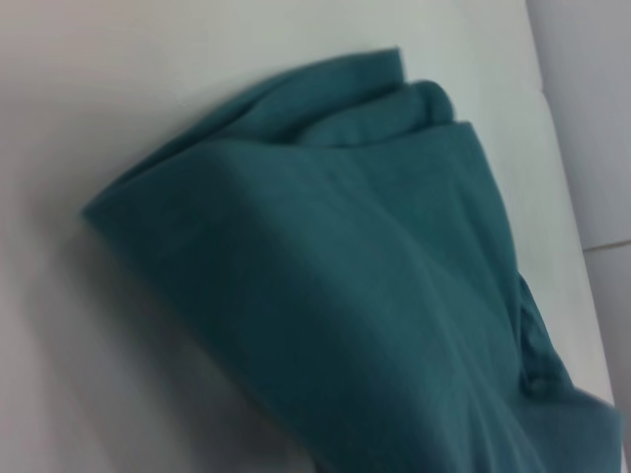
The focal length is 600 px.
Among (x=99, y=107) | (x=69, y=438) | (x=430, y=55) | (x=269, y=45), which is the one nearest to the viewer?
(x=69, y=438)

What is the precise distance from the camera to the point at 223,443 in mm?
196

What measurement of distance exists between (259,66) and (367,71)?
0.320 ft

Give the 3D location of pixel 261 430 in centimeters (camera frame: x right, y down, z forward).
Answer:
(-1.7, 6.7, 21.2)

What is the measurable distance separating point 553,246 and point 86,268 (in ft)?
1.805

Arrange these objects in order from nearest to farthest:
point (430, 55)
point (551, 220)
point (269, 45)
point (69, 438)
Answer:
point (69, 438) → point (269, 45) → point (430, 55) → point (551, 220)

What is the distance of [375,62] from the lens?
35.3 cm

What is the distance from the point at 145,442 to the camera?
0.566 ft

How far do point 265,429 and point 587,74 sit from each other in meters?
0.720

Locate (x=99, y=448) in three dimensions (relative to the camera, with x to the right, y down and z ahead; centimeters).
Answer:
(-5.6, 5.5, 16.1)

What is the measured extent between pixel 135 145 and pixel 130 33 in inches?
1.62

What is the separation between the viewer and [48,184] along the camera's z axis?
16.7 centimetres

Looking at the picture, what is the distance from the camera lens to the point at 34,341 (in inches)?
6.02

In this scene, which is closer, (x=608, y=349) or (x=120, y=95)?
(x=120, y=95)

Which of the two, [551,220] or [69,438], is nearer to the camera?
[69,438]

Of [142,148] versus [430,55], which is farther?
[430,55]

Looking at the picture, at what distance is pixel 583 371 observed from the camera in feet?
1.993

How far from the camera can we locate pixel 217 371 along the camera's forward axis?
0.662 ft

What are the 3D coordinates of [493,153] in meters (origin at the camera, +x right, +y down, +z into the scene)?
(0.160, -0.076, 0.523)

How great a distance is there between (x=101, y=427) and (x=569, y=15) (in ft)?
2.660

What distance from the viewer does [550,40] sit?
0.795 meters

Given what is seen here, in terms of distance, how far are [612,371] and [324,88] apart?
1.996ft

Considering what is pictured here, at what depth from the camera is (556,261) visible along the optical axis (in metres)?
0.620
